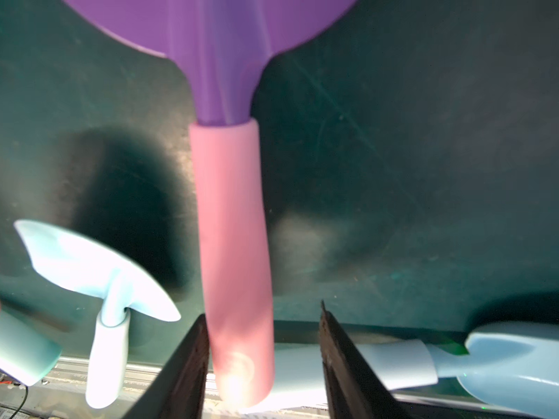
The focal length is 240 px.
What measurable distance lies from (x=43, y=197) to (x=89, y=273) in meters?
0.036

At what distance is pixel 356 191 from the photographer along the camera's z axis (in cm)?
7.7

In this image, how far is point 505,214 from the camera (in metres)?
0.079

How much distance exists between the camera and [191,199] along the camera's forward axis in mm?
83

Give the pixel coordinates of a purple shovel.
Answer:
(233, 225)

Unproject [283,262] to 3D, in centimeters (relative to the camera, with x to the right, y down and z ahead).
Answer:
(0.1, 2.1, 10.2)

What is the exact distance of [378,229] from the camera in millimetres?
87

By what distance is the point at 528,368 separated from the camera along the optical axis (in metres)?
0.122

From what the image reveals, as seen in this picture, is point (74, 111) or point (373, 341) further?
point (373, 341)

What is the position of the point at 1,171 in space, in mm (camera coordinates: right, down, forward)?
(-108, -14, 81)

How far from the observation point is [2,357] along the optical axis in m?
0.150

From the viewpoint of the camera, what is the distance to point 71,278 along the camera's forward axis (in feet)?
0.351

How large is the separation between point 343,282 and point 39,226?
0.120m

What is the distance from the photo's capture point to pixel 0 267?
127 mm

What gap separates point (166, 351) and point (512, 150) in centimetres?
22.5

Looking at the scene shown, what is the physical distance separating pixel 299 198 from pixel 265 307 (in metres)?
0.036

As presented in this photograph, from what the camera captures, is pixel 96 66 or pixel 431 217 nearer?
pixel 96 66

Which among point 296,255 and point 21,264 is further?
point 21,264
